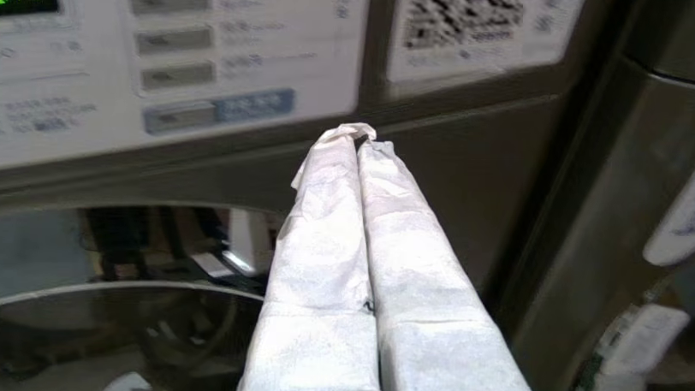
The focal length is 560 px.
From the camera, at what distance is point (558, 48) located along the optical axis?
0.965 ft

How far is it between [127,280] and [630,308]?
42.5 centimetres

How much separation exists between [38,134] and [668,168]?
0.380 metres

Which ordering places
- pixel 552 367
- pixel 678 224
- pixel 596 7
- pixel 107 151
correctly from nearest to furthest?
pixel 107 151 → pixel 596 7 → pixel 678 224 → pixel 552 367

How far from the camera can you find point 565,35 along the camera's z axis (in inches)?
11.40

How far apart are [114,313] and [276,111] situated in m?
0.150

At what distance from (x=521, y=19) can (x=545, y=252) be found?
9.89 inches

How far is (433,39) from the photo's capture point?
0.834 ft

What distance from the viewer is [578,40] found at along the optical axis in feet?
0.977

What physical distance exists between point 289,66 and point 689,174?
1.004 ft

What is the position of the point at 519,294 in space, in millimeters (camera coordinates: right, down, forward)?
(150, 87, 509)

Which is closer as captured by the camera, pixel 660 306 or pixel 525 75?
pixel 525 75

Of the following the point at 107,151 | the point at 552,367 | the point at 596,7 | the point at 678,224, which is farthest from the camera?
the point at 552,367

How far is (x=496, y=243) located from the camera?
403 millimetres

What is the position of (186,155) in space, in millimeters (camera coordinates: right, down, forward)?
(-68, -17, 230)

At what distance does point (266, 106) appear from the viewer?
0.232 meters

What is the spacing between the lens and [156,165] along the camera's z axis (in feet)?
0.743

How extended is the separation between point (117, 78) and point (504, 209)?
0.262m

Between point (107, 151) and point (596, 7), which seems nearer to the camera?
point (107, 151)

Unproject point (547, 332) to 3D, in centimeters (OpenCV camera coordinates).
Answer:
(18.1, 12.5, 52.6)

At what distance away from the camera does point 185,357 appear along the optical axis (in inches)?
13.85

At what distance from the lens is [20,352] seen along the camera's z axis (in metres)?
0.284

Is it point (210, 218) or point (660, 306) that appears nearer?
point (210, 218)
